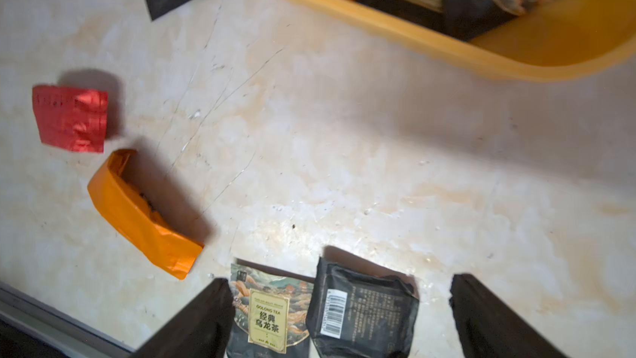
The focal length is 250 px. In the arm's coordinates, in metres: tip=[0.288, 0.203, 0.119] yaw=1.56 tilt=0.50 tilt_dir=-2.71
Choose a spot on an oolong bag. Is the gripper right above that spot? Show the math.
Oolong bag: at (268, 345)
Spot straight below the gripper: (372, 219)
Gap right in the picture ≈ -0.094 m
Gap up in the picture ≈ -0.114 m
Picture right, in the arm's axes = (cos(yaw), sin(yaw)) = (cos(1.56), sin(1.56)) = (0.011, 1.000)
Picture up, in the arm's axes = (-sin(yaw), cos(yaw)) = (-1.000, 0.011)
Move = gap right × picture right + gap up × picture up = -0.094 × (0.011, 1.000) + (-0.114) × (-1.000, 0.011) = (0.113, -0.095) m
New position = tip + move = (0.288, 0.203) + (0.113, -0.095) = (0.401, 0.108) m
Distance to move = √(0.113² + (-0.095)²) = 0.148 m
Lined up (within 0.02 m)? 0.148 ≥ 0.02, so no
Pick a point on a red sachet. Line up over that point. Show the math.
Red sachet: at (70, 110)
Spot straight below the gripper: (372, 219)
Gap right in the picture ≈ -0.276 m
Gap up in the picture ≈ 0.085 m
Picture right, in the arm's axes = (cos(yaw), sin(yaw)) = (cos(1.56), sin(1.56)) = (0.011, 1.000)
Picture up, in the arm's axes = (-sin(yaw), cos(yaw)) = (-1.000, 0.011)
Move = gap right × picture right + gap up × picture up = -0.276 × (0.011, 1.000) + 0.085 × (-1.000, 0.011) = (-0.088, -0.275) m
New position = tip + move = (0.288, 0.203) + (-0.088, -0.275) = (0.200, -0.072) m
Distance to move = √((-0.088)² + (-0.275)²) = 0.289 m
Lined up before the move (within 0.02 m)? 0.289 ≥ 0.02, so no
